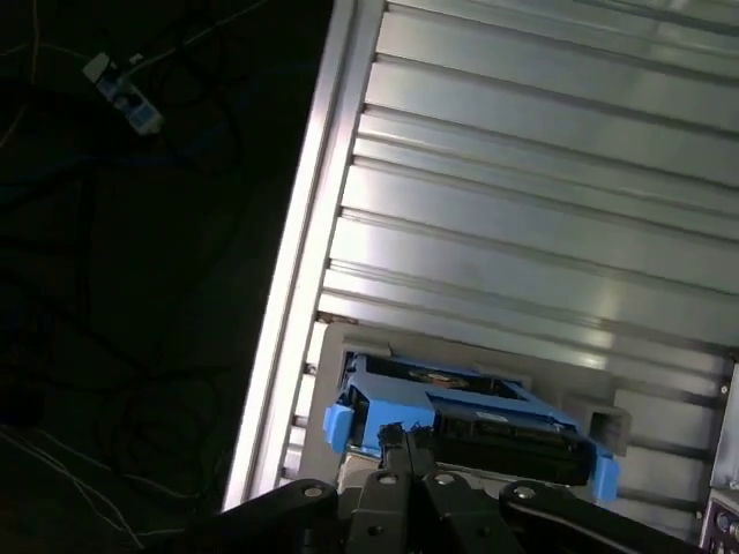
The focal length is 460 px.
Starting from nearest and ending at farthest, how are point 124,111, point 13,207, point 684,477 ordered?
point 684,477 < point 13,207 < point 124,111

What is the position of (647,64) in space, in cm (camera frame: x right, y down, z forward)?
(20.9, -16.5, 34.0)

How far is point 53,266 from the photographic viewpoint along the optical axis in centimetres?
114.0

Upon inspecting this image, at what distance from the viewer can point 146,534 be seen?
116.5cm

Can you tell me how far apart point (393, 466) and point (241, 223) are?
3.601ft

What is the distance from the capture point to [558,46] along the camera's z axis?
340mm

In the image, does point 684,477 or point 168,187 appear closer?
point 684,477

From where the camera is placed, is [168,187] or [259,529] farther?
[168,187]

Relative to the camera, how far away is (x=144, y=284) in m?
1.150

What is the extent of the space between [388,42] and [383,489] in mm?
328

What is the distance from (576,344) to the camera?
338mm

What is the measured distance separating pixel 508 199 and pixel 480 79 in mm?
93

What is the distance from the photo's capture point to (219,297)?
1153 mm

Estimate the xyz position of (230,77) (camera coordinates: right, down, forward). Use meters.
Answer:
(-0.355, -0.524, 1.160)

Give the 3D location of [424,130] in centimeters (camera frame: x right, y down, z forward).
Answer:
(4.1, -11.3, 34.0)

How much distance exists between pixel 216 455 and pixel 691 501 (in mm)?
1073

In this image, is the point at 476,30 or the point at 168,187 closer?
the point at 476,30

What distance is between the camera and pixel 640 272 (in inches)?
13.32

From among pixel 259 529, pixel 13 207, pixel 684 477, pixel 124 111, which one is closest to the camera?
pixel 259 529

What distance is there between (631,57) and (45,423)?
4.631 feet

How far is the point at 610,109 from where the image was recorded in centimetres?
33.9

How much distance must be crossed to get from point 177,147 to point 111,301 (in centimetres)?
42.6

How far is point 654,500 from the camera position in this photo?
1.099 ft
